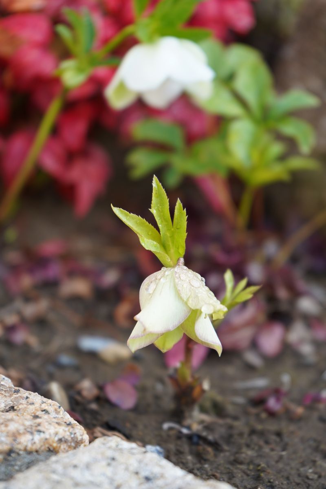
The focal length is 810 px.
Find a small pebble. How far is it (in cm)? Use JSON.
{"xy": [93, 343], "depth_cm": 53.2}
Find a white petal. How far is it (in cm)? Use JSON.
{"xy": [164, 307], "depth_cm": 34.8}
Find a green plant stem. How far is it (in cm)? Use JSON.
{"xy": [245, 207], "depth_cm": 60.3}
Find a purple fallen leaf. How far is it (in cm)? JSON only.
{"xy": [179, 353], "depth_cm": 48.2}
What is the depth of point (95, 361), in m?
0.518
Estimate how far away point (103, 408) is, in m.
0.436
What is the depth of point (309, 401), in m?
0.471
